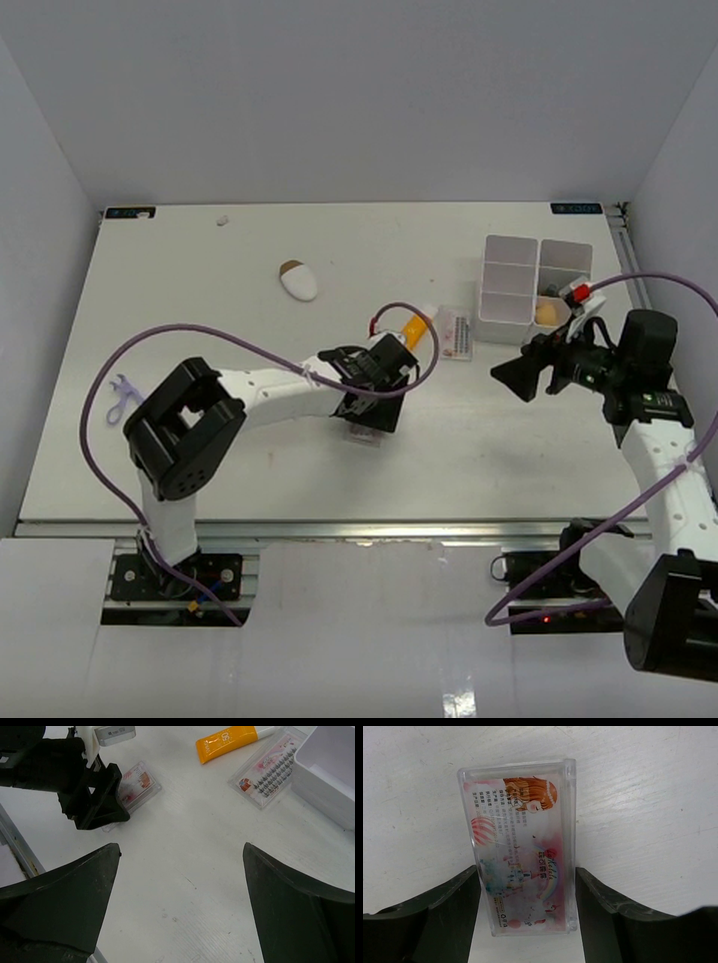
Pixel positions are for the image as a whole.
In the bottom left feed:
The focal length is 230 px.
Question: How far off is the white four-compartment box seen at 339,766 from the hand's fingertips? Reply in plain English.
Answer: 9.2 inches away.

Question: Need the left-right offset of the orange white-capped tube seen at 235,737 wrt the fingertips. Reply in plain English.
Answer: Something like 2.8 inches right.

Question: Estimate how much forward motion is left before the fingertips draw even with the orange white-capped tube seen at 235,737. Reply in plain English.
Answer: About 9.0 inches.

